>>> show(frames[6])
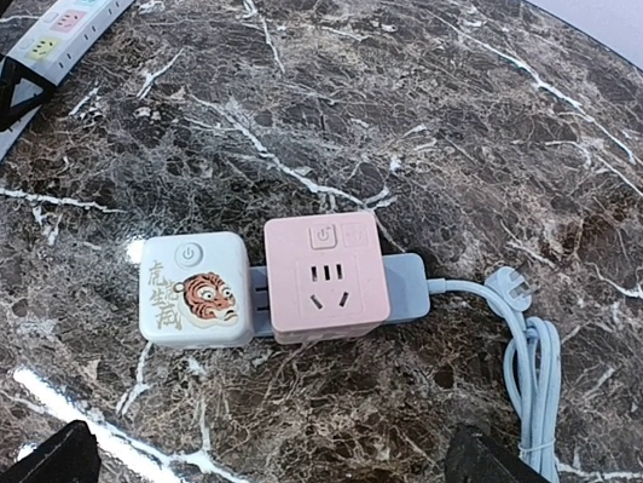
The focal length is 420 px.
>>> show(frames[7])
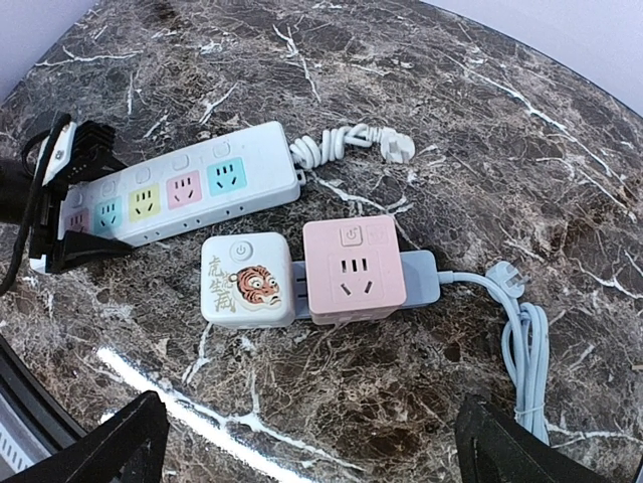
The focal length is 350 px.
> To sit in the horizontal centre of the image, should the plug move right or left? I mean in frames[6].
Right
